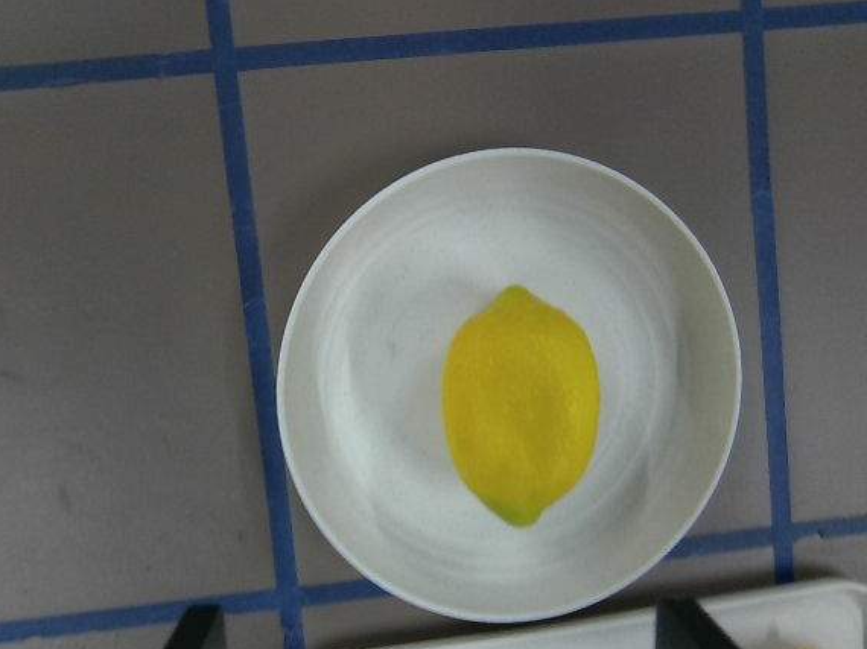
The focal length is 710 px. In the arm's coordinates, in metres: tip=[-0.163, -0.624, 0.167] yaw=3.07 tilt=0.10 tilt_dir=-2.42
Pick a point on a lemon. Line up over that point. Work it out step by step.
Lemon: at (520, 391)
Where the gripper would land: (386, 477)
Error right in the picture ≈ 0.047 m
Error up in the picture ≈ 0.041 m
Picture right, in the arm's axes = (cos(yaw), sin(yaw)) = (cos(3.07), sin(3.07)) = (-0.997, 0.072)
Picture up, in the arm's axes = (-sin(yaw), cos(yaw)) = (-0.072, -0.997)
Move = error right × picture right + error up × picture up = 0.047 × (-0.997, 0.072) + 0.041 × (-0.072, -0.997) = (-0.050, -0.037) m
Target = tip + move = (-0.163, -0.624) + (-0.050, -0.037) = (-0.213, -0.661) m
Length of the move = √((-0.050)² + (-0.037)²) = 0.062 m
Lined up before the move (within 0.02 m)? 0.062 ≥ 0.02, so no
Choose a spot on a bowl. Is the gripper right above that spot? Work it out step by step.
Bowl: at (476, 224)
Where the gripper would land: (386, 477)
Error right in the picture ≈ 0.042 m
Error up in the picture ≈ 0.111 m
Picture right, in the arm's axes = (cos(yaw), sin(yaw)) = (cos(3.07), sin(3.07)) = (-0.997, 0.072)
Picture up, in the arm's axes = (-sin(yaw), cos(yaw)) = (-0.072, -0.997)
Move = error right × picture right + error up × picture up = 0.042 × (-0.997, 0.072) + 0.111 × (-0.072, -0.997) = (-0.050, -0.108) m
Target = tip + move = (-0.163, -0.624) + (-0.050, -0.108) = (-0.213, -0.732) m
Length of the move = √((-0.050)² + (-0.108)²) = 0.119 m
Lined up (within 0.02 m)? 0.119 ≥ 0.02, so no
